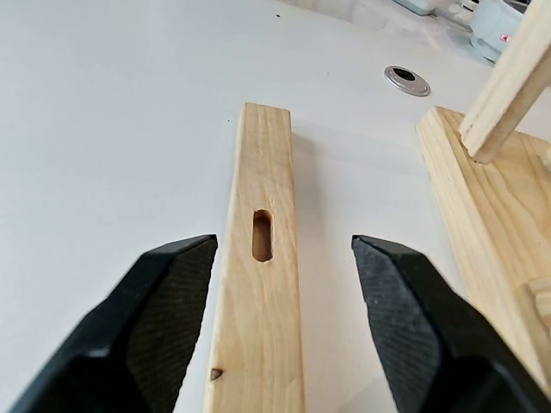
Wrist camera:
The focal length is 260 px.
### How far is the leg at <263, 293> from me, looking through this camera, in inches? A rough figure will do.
Depth: 4 inches.

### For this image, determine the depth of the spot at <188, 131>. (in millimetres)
Somewhere near 186 millimetres.

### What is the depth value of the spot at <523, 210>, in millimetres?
190 millimetres from the camera.

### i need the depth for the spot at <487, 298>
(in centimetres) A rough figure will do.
It's roughly 15 centimetres from the lens.

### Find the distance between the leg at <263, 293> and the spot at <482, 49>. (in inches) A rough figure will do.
22 inches

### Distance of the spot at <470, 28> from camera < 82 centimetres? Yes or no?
yes

